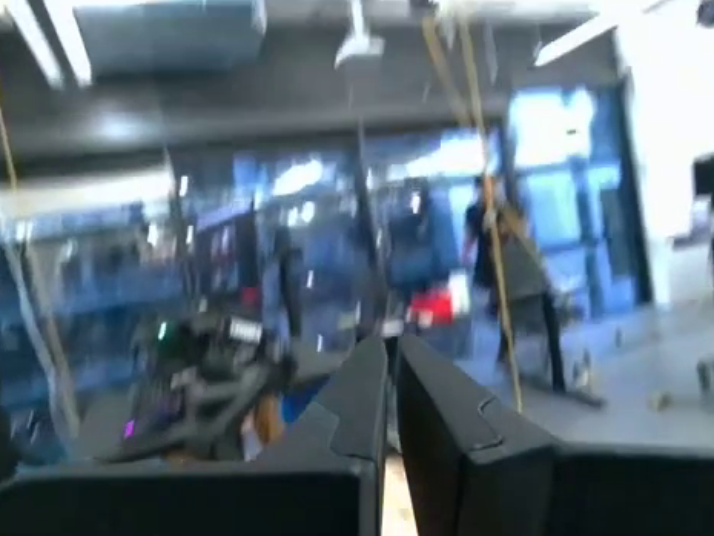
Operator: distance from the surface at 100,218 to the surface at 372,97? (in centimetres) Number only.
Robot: 224.4
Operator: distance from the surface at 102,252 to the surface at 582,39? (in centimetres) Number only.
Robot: 441.4
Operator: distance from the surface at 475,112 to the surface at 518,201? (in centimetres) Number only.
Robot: 89.0
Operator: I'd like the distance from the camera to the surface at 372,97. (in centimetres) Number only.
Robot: 399.6
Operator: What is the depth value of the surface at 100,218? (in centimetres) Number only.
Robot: 345.0
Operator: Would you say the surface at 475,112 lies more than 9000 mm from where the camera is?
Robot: nope
